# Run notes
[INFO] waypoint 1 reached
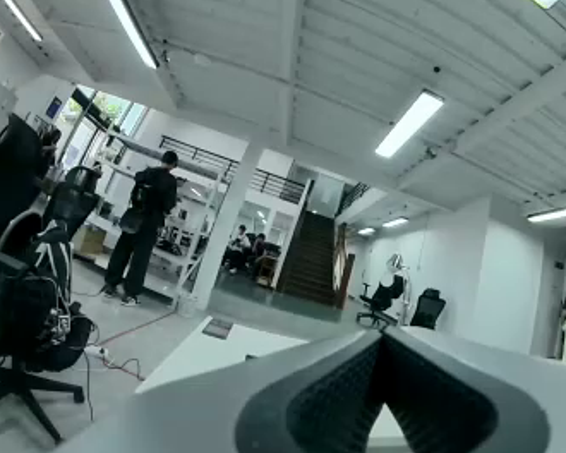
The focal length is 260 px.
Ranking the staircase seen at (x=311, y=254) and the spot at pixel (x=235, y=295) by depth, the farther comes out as the staircase seen at (x=311, y=254).
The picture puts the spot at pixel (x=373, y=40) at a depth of 1.8 metres.
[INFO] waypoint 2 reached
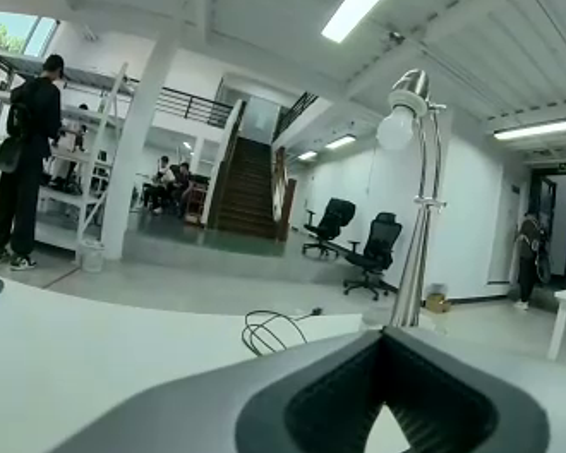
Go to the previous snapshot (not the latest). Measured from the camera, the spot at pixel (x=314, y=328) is 4.1 metres away.
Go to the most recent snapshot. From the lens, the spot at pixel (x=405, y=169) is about 3.8 metres away.
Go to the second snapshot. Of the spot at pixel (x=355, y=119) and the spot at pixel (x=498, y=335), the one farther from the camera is the spot at pixel (x=355, y=119).
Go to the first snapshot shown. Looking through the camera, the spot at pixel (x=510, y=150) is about 2.2 metres away.
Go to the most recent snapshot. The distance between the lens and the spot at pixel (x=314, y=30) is 2.5 metres.
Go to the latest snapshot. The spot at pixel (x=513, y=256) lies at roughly 3.6 metres from the camera.
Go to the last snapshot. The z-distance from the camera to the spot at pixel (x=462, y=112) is 2.9 metres.
